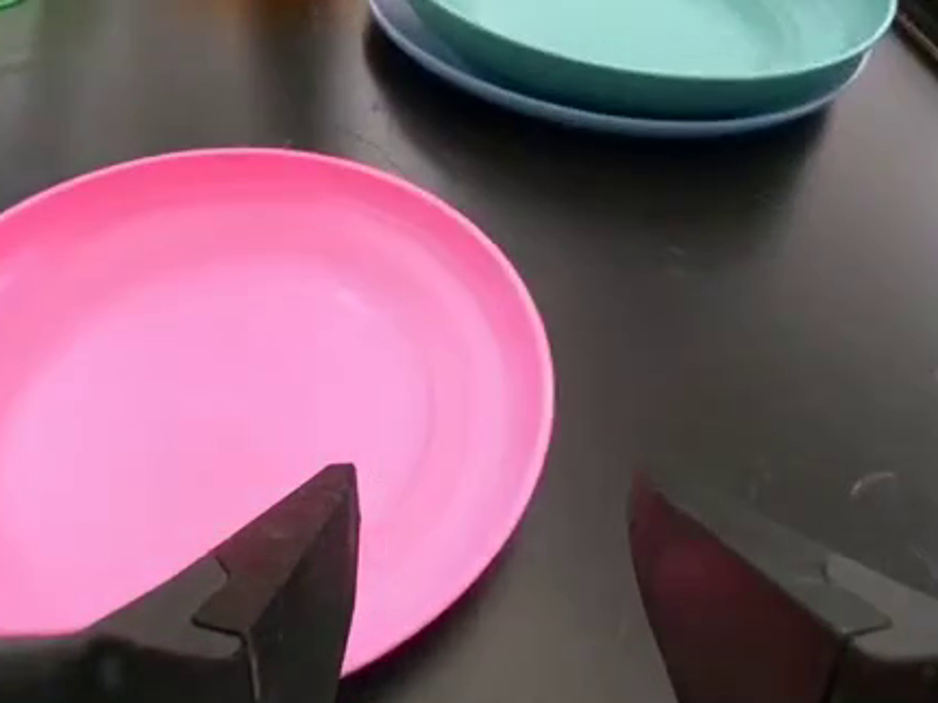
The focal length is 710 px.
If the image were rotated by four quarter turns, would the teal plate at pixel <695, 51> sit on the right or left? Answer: right
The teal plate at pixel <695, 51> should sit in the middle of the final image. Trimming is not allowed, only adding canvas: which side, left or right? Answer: right
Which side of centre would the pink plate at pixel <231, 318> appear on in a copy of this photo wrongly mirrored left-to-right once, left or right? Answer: right
